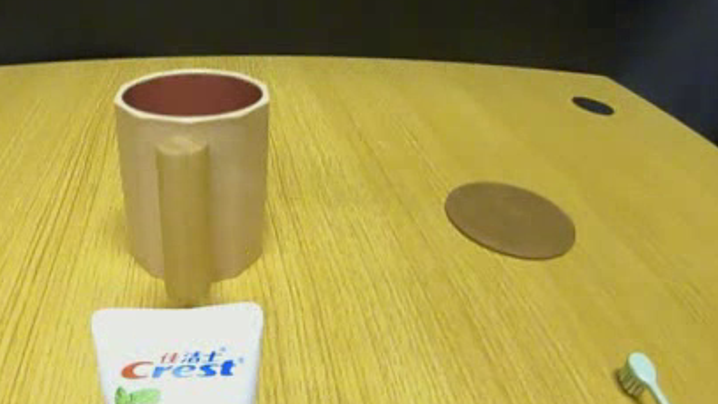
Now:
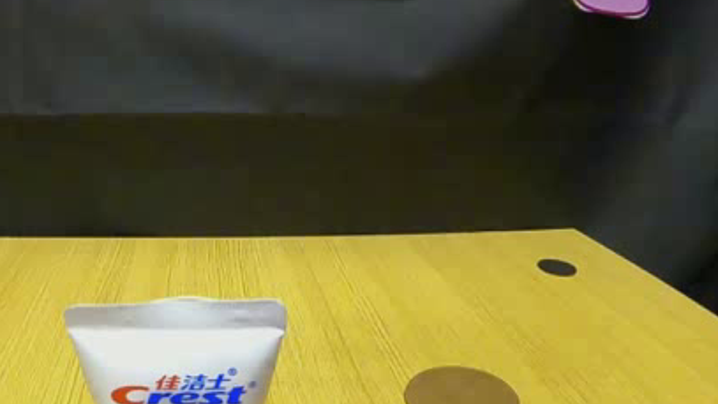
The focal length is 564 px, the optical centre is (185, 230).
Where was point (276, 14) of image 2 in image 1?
out of view
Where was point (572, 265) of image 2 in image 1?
[610, 106]
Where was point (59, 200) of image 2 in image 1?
[55, 28]
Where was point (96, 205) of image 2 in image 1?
[95, 31]
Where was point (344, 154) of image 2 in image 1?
out of view
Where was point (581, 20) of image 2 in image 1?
out of view
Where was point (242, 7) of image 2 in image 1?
out of view
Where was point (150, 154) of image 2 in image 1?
out of view
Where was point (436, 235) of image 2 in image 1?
[464, 67]
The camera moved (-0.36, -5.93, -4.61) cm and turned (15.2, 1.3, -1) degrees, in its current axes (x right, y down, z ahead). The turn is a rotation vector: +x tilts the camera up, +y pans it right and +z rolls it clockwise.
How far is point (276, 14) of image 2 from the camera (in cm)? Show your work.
In image 1: out of view, so can't triangulate
Depth by eye ≈ 62.9 cm
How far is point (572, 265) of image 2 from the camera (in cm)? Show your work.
In image 1: (610, 106)
Lens distortion: too large to triangulate
Depth by eye ≈ 55.3 cm
